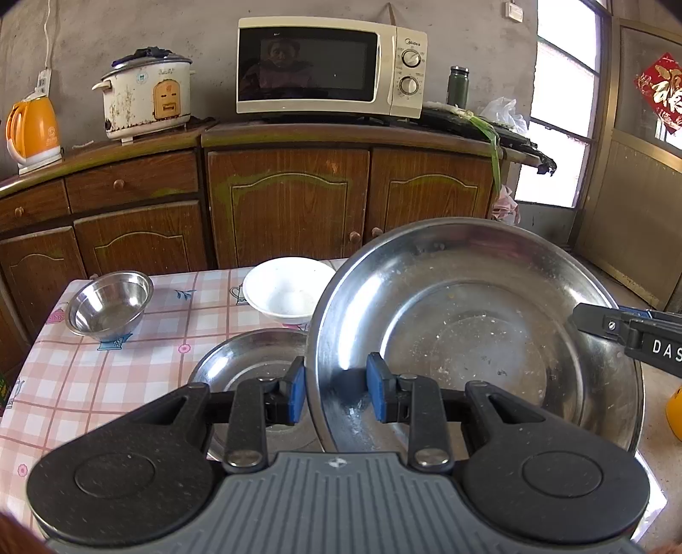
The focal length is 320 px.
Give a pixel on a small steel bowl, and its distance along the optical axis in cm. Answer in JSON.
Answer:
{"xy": [108, 305], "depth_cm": 44.9}

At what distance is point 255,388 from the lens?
9.4cm

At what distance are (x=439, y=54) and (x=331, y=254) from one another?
3.148 ft

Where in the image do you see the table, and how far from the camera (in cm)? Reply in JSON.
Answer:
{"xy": [85, 383], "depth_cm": 33.4}

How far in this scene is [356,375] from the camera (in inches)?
6.52

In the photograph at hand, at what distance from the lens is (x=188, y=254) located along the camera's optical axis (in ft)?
2.397

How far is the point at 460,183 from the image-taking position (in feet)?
2.528

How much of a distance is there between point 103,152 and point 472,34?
138.8 centimetres

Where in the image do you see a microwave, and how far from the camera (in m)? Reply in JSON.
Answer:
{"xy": [328, 68], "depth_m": 0.618}

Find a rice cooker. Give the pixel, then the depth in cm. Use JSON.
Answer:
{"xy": [147, 98], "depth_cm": 59.9}

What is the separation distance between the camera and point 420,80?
0.659 meters

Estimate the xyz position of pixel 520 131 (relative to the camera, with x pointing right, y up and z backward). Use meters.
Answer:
(0.695, 0.614, -0.967)

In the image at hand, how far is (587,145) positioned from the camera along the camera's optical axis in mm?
1526

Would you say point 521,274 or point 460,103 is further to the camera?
point 460,103

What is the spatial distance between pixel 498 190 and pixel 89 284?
0.953 metres

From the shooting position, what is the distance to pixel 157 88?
1.974 ft

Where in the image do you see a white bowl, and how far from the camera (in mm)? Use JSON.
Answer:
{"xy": [287, 290], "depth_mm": 533}

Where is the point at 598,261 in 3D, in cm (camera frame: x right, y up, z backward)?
(184.7, 21.5, -171.5)

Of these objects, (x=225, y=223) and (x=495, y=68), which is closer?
(x=225, y=223)

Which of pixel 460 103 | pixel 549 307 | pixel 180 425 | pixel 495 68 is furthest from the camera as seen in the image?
pixel 495 68

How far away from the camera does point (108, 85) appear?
0.541 metres

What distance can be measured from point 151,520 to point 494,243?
0.230 m

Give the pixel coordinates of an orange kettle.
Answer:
[31, 127]
